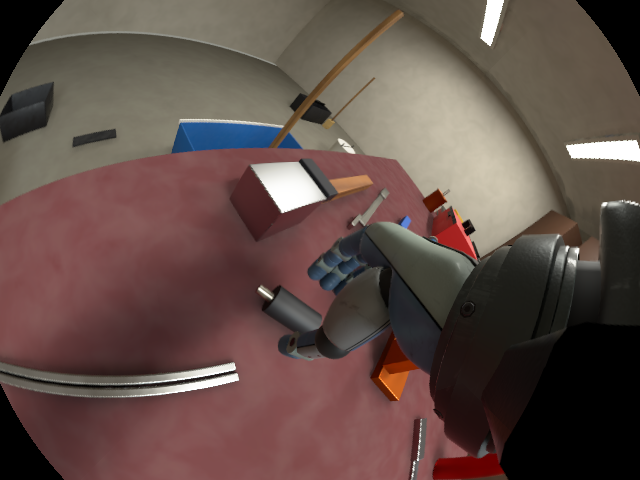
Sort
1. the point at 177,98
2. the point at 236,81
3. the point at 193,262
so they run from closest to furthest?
the point at 193,262 → the point at 177,98 → the point at 236,81

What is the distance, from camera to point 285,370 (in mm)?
201

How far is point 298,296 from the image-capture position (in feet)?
0.884

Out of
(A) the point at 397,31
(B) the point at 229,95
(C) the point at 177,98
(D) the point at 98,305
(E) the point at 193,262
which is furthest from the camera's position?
(A) the point at 397,31

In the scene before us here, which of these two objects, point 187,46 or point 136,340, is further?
point 187,46

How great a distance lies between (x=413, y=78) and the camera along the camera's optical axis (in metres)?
3.093

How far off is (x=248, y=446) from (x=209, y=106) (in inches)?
95.78

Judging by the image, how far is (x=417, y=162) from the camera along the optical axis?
12.230 feet

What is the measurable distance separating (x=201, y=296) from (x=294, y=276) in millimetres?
129

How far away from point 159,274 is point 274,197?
151 mm

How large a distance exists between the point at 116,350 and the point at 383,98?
15.945 feet

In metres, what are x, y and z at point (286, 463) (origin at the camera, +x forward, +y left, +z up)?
(0.130, 0.035, -0.235)

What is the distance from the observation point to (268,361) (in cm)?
19.6

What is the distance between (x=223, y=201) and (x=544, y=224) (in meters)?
4.315

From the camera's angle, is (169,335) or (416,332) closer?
(416,332)

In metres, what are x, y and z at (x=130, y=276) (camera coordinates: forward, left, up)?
(0.142, 0.181, -0.035)

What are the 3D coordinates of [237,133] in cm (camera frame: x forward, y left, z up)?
(115.3, 52.3, 67.5)

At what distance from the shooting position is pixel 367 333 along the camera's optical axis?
7.5 cm

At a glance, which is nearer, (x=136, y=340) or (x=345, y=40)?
(x=136, y=340)

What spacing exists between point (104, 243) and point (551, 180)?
5309mm

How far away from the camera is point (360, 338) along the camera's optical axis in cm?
7.7

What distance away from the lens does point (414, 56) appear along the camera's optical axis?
2859 mm

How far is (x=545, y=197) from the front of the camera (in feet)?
7.823
